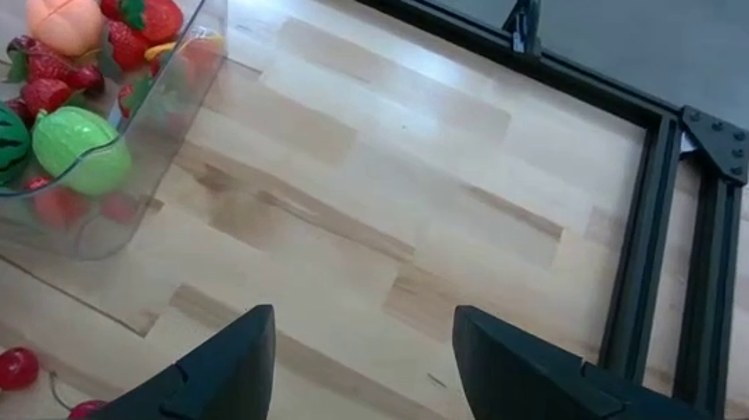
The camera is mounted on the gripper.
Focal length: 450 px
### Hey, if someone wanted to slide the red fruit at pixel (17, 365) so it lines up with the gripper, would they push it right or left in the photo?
right

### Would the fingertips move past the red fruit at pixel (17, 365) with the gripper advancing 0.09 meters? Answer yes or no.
no

